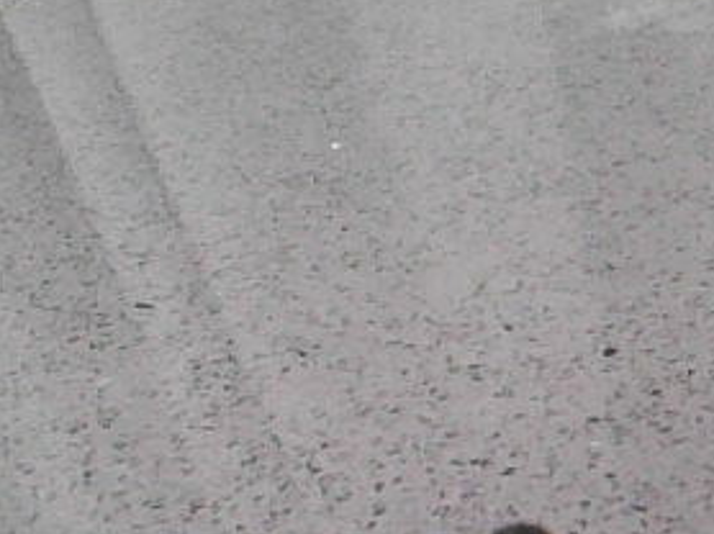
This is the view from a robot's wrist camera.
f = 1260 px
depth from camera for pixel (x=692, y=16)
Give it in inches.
17.4in
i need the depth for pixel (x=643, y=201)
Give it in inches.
12.9in
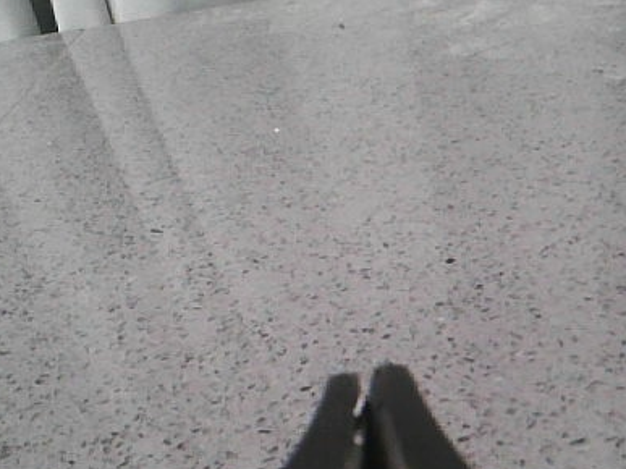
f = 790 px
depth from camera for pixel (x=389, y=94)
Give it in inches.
16.3in
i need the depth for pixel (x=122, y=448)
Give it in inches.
8.8in
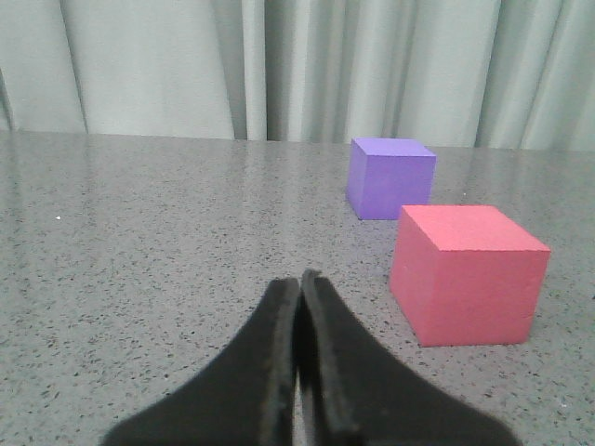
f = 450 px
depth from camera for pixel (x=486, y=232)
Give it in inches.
9.8in
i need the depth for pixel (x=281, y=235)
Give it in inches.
14.4in
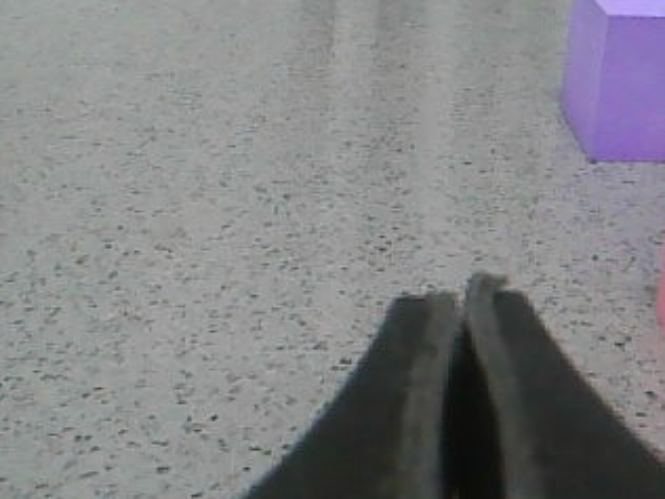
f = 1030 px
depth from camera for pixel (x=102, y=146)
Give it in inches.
15.8in
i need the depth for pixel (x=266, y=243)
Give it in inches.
13.2in
